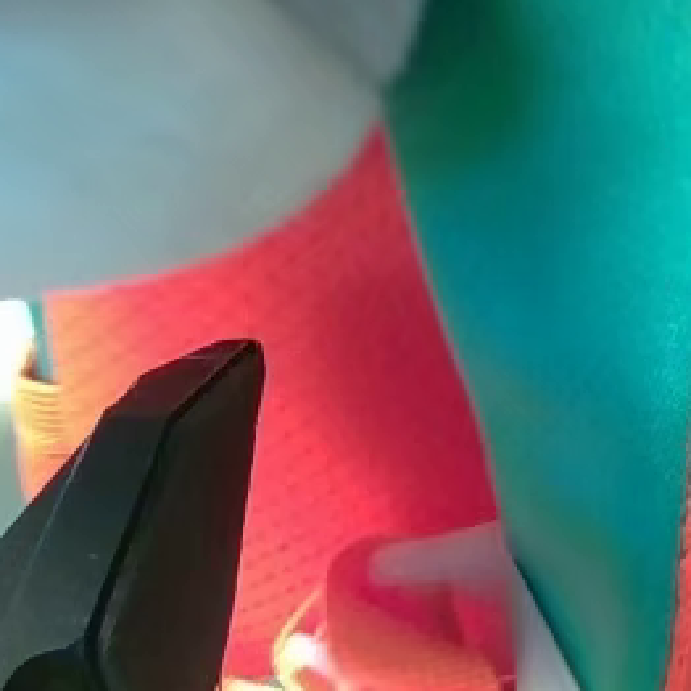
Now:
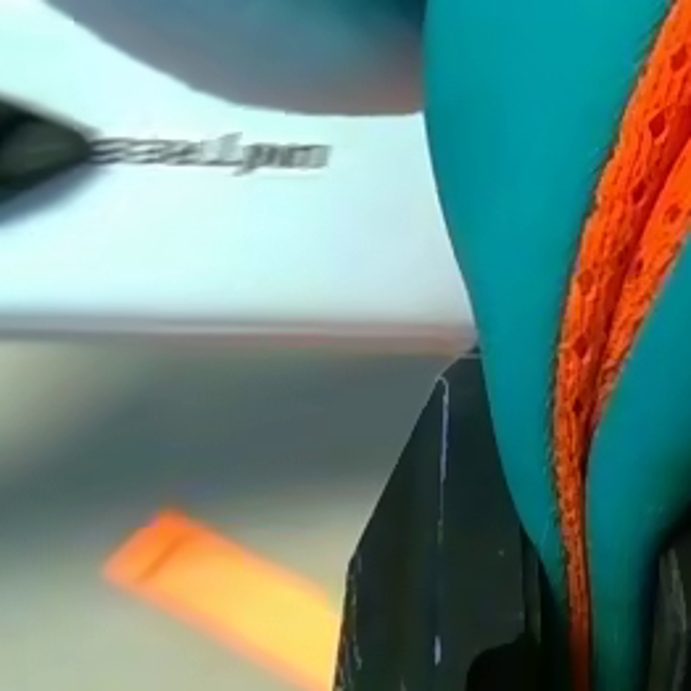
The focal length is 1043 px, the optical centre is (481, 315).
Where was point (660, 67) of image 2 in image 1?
moved
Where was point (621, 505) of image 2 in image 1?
moved
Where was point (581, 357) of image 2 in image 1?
moved
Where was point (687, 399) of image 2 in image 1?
moved
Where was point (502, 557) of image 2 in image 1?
moved
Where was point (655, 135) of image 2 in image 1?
moved
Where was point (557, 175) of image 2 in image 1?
moved
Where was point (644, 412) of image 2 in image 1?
moved
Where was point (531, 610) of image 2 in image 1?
on the gripper
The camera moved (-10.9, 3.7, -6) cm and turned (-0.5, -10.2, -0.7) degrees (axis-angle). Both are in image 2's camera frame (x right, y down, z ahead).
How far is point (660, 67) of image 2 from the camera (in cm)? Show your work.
Match in image 1: it moved, so can't triangulate
Depth by eye ≈ 6.9 cm
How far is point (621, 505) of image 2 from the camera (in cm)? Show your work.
Match in image 1: it moved, so can't triangulate
Depth by eye ≈ 8.5 cm
